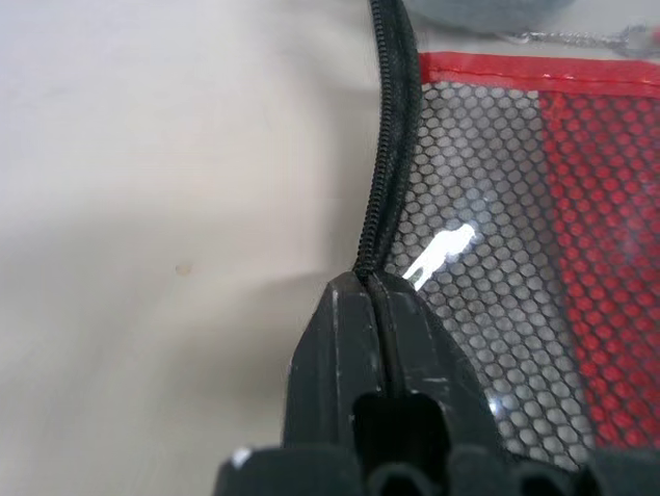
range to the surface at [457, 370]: 6.5 centimetres
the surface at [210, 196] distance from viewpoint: 11.9 centimetres
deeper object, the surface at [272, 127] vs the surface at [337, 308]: the surface at [272, 127]
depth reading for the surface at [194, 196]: 11.9 centimetres
